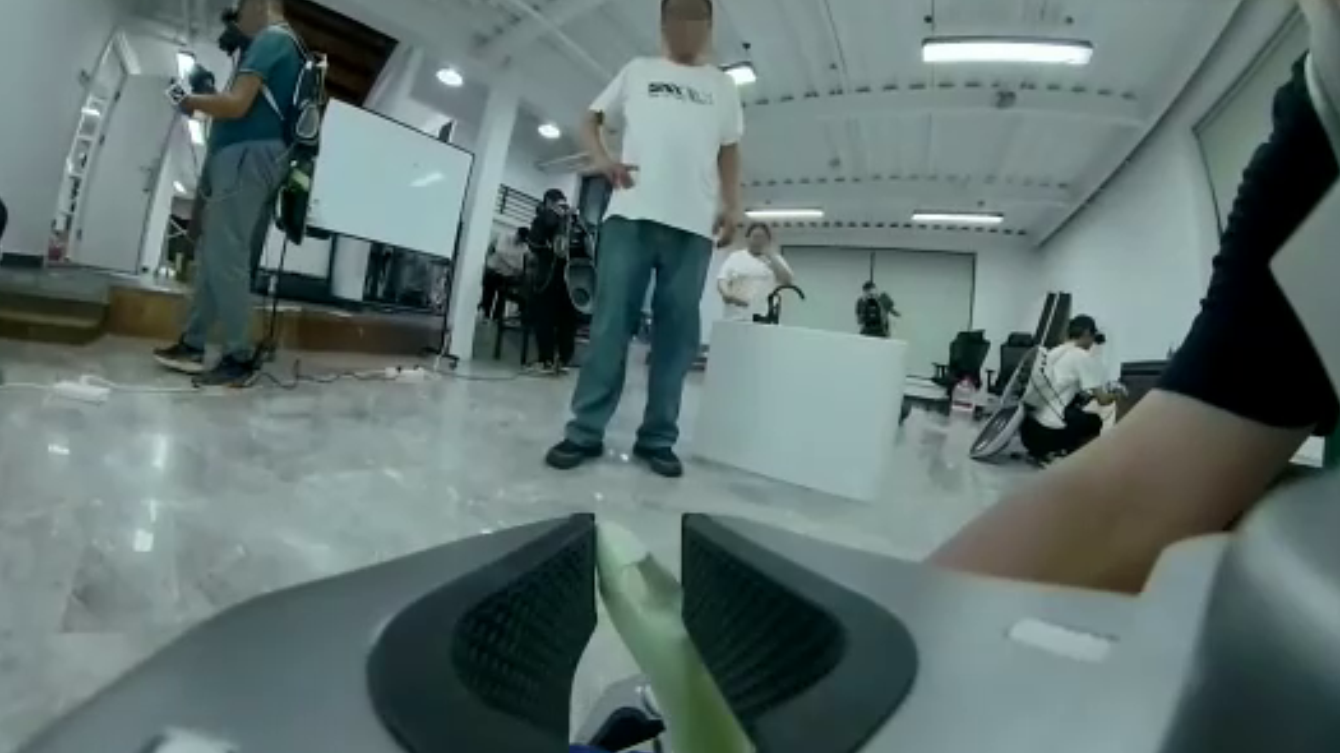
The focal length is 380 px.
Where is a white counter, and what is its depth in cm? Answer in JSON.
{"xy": [797, 409], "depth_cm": 129.2}
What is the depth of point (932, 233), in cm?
427.1
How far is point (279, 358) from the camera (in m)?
1.76
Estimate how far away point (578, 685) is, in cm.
39.5
